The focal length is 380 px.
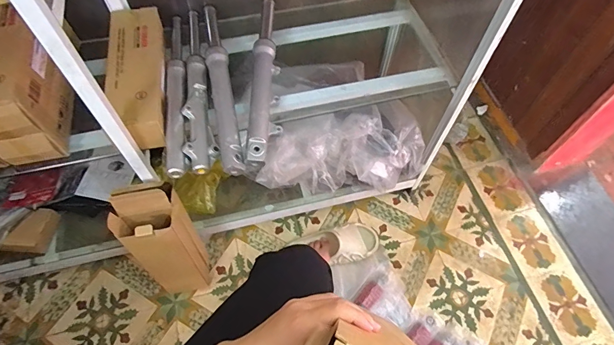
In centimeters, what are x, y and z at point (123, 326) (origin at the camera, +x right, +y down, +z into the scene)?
(-50.7, 42.8, 104.2)

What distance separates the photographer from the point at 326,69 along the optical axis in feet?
3.489

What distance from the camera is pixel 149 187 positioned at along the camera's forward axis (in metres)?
0.776

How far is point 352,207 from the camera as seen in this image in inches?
48.17

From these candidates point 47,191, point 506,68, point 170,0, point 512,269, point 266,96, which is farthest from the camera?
point 506,68

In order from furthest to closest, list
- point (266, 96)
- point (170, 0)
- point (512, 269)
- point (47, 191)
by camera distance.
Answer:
point (512, 269)
point (47, 191)
point (170, 0)
point (266, 96)

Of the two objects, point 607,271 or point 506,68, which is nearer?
point 607,271

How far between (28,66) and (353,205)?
90.4cm

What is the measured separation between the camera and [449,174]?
1.296 meters

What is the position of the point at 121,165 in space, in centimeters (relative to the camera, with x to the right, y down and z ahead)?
(-54.9, -2.2, 111.6)

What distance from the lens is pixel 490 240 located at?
1175 mm

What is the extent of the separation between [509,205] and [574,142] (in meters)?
0.265

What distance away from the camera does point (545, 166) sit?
4.176 ft

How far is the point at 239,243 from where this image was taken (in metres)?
1.163

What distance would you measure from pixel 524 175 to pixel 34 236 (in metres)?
1.504

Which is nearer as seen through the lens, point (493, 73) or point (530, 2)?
point (530, 2)

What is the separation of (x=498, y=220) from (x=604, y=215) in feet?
1.080

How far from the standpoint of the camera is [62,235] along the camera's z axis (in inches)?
41.46

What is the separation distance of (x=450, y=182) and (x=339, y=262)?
0.485 metres

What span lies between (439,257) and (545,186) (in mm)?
494

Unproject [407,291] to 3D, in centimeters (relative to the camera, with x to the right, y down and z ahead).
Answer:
(29.1, 34.8, 109.3)

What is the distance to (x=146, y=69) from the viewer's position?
767 mm

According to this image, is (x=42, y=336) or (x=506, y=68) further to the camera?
(x=506, y=68)
